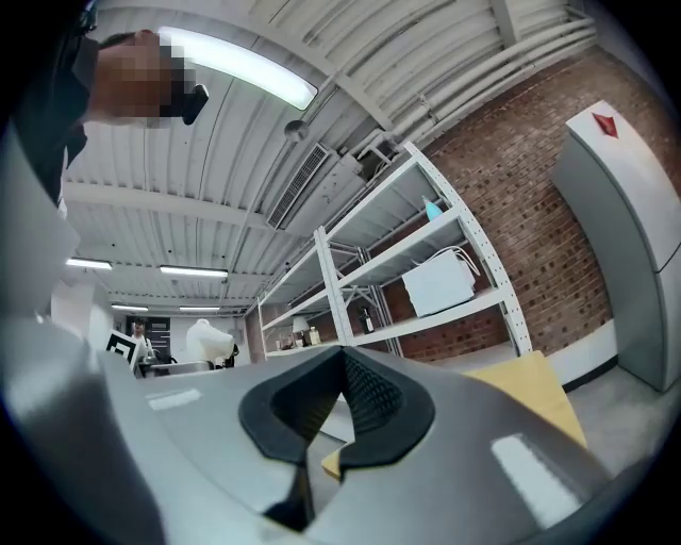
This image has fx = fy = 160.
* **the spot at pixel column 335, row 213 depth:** 2.05 m
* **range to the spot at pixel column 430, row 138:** 1.28 m
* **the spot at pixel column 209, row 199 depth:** 1.54 m
